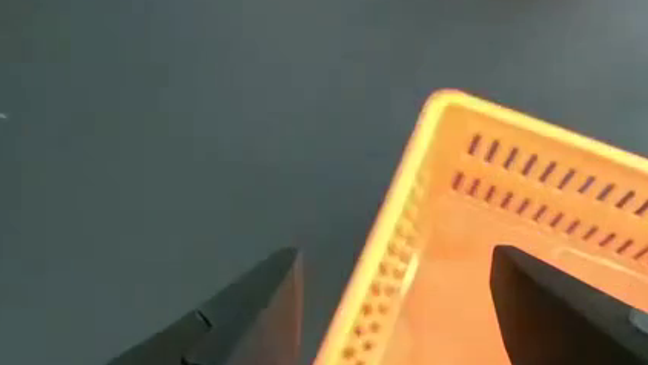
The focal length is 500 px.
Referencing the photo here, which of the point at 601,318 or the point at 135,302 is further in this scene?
the point at 135,302

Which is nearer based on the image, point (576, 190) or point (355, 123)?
point (576, 190)

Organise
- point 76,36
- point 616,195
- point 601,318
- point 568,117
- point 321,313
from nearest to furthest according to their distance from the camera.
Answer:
1. point 601,318
2. point 616,195
3. point 321,313
4. point 568,117
5. point 76,36

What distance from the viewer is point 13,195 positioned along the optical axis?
8.92 inches

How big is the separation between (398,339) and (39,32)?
0.235m

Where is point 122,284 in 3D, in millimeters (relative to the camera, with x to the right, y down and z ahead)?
(-80, 41, 206)

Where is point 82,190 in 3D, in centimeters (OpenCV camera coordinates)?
(-10.5, 0.4, 22.6)

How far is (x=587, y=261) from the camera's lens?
197 millimetres

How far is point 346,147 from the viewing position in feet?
0.753

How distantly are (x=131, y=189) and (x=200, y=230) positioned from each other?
0.038m

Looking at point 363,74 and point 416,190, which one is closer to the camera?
point 416,190

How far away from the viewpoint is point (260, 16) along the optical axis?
26.7 cm

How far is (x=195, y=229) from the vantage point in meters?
0.215

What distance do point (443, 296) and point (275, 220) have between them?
0.076 m

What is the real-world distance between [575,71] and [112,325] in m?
0.240

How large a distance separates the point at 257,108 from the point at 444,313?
5.00 inches

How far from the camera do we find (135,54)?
25.9 centimetres

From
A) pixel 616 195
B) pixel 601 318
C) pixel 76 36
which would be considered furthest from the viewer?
pixel 76 36

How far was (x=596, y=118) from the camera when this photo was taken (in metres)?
0.230

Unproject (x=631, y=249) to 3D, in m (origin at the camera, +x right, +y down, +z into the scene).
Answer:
(0.121, 0.026, 0.185)

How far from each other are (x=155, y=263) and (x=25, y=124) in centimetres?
9.8

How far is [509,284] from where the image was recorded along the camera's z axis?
0.092 metres

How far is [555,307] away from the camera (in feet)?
0.245
